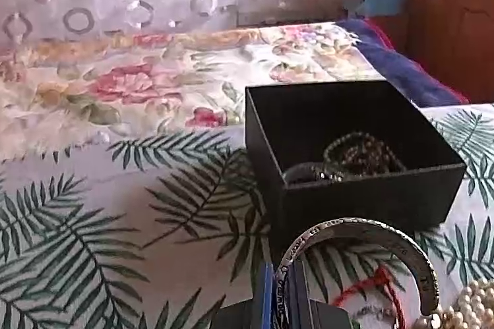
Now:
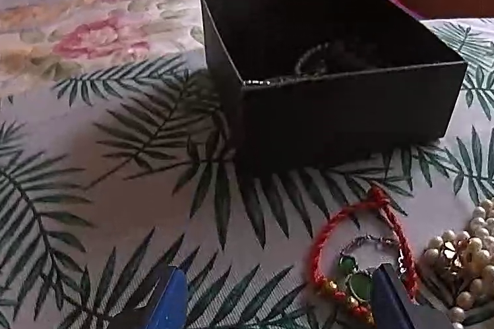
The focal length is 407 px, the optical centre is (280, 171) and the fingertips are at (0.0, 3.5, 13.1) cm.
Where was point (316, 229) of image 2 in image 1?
[331, 298]
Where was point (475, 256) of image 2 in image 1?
[456, 328]
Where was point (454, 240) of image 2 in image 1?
[441, 314]
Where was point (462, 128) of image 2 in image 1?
[460, 215]
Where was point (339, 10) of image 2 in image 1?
[364, 107]
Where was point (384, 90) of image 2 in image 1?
[396, 189]
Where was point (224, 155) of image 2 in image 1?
[260, 230]
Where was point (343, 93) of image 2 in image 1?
[362, 190]
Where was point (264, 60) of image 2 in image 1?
[296, 145]
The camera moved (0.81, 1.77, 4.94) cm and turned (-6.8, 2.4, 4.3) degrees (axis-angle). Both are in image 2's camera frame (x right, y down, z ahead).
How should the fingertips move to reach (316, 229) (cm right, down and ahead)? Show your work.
Same point in image 1: (331, 298)
Lens distortion: too large to triangulate
Estimated depth ≈ 19.2 cm
Right of the camera = (x − centre x) × depth / focal length = (316 − 280) × 19.2 / 407 = 1.7 cm
Down from the camera = (y − centre y) × depth / focal length = (229 − 171) × 19.2 / 407 = 2.7 cm
From the fingertips = (right, down, depth) − fingertips = (1.7, 2.7, 19.2) − (0.0, 3.5, 13.1) = (1.7, -0.8, 6.1) cm
Between the fingers? no
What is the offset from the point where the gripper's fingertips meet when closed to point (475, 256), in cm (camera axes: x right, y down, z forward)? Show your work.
Same point in image 1: (456, 328)
Lens distortion: too large to triangulate
Estimated depth ≈ 16.5 cm
Right of the camera ≈ 8.8 cm
Down from the camera ≈ 3.8 cm
From the fingertips = (right, down, depth) − fingertips = (8.8, 3.8, 16.5) − (0.0, 3.5, 13.1) = (8.8, 0.3, 3.4) cm
Between the fingers? no
